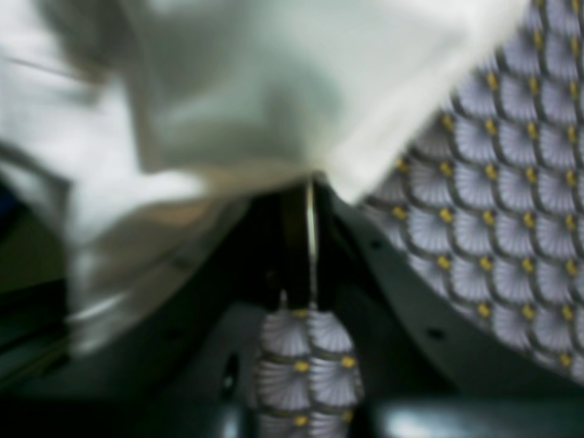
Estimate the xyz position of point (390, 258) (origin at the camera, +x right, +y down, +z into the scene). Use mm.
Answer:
(23, 9, 76)

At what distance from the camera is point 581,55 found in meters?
0.196

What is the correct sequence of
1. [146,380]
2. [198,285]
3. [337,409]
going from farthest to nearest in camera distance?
[337,409] > [198,285] > [146,380]

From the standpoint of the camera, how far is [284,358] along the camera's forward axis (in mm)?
170

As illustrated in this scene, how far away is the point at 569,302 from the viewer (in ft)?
0.628

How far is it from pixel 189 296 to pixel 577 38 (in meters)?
0.267

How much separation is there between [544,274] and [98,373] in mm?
227

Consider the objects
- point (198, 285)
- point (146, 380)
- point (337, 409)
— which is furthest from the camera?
point (337, 409)

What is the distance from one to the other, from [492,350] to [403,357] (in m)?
0.015

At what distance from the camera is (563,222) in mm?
193

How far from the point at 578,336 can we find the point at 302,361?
169mm

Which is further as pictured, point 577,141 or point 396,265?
point 577,141

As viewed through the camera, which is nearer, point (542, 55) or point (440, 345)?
point (440, 345)

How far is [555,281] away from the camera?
191 mm

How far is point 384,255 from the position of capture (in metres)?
0.077

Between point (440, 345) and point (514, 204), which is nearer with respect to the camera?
point (440, 345)

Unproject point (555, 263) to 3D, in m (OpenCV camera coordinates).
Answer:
(0.158, 0.027, 0.191)

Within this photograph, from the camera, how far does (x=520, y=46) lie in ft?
0.628

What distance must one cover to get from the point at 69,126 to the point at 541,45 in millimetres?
253

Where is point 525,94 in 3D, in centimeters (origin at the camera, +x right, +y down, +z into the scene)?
(14.0, -7.4, 19.2)

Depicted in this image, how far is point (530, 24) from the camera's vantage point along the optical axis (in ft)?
0.629

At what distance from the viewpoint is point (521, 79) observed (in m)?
0.192
